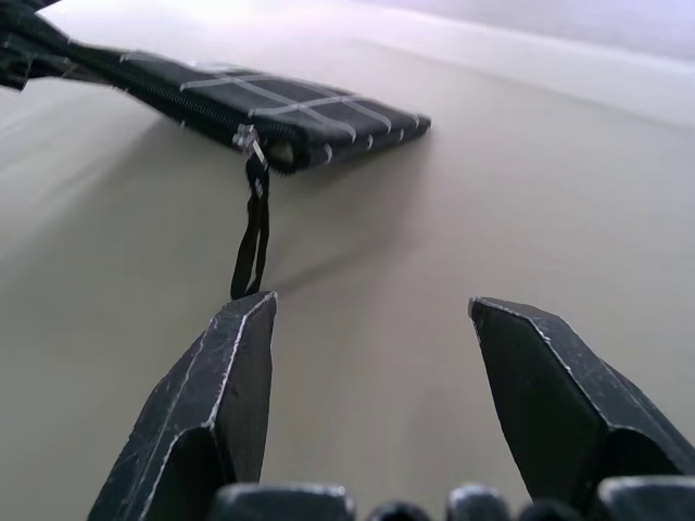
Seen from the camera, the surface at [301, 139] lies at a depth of 6 inches.
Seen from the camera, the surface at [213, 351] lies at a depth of 3 inches.
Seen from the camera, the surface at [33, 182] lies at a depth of 11 inches.
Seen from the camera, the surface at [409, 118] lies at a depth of 8 inches.
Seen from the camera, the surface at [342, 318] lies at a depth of 6 inches.
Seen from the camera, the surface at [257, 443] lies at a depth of 3 inches.
